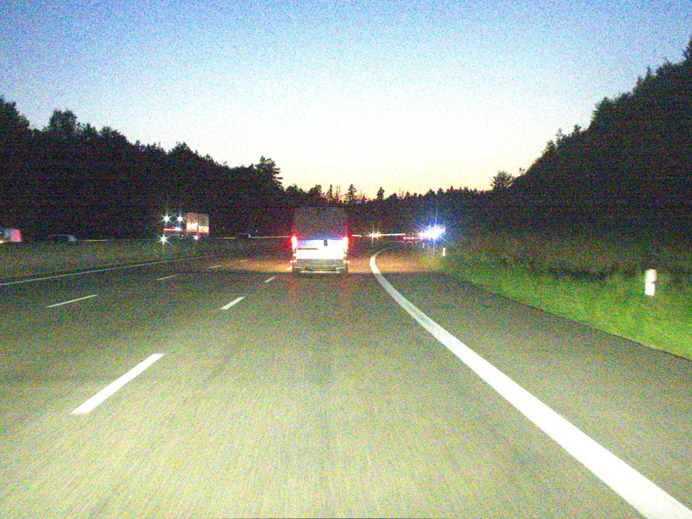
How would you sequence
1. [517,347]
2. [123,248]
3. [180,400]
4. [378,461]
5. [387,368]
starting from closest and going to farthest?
[378,461] → [180,400] → [387,368] → [517,347] → [123,248]

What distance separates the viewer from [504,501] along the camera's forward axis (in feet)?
28.4

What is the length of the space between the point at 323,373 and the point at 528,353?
4067 millimetres

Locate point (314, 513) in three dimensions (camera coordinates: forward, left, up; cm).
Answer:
(816, 17, -139)

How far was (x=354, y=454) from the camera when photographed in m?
10.3

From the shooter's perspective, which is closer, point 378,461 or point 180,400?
point 378,461

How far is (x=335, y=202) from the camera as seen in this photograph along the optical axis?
2010 inches

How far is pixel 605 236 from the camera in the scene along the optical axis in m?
53.0

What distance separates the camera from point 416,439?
445 inches

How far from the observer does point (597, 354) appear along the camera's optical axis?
19390 mm

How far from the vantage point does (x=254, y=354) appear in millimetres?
18789

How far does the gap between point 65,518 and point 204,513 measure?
75cm

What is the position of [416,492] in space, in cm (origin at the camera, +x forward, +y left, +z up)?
(890, -43, -139)

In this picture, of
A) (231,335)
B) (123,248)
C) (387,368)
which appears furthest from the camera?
(123,248)

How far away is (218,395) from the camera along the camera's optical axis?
46.1ft

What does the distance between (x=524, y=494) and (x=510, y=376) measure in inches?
295

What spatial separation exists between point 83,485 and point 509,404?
5605mm

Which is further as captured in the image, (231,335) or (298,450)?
(231,335)

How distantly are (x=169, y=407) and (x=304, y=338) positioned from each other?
28.8 feet

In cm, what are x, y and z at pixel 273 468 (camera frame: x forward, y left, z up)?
(972, 48, -136)

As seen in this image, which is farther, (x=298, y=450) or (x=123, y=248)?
(x=123, y=248)

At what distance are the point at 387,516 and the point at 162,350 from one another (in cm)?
1133

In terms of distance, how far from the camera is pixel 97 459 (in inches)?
393
